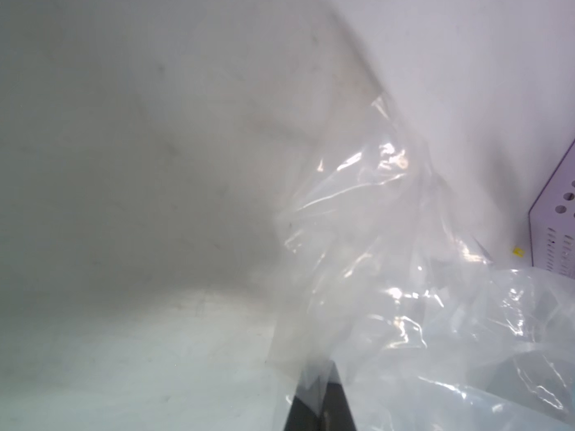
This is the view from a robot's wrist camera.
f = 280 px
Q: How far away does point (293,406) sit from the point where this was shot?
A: 7.3 centimeters
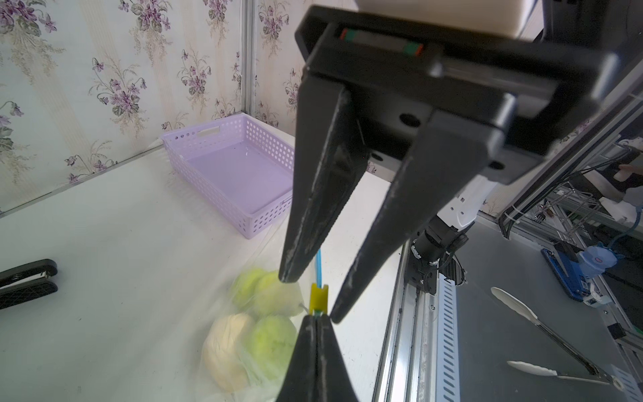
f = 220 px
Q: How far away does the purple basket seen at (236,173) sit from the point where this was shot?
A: 63.0 centimeters
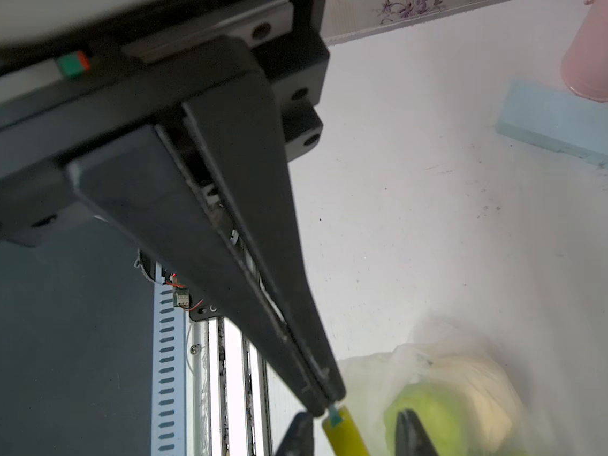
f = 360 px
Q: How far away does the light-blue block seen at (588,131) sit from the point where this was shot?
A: 39.7 centimeters
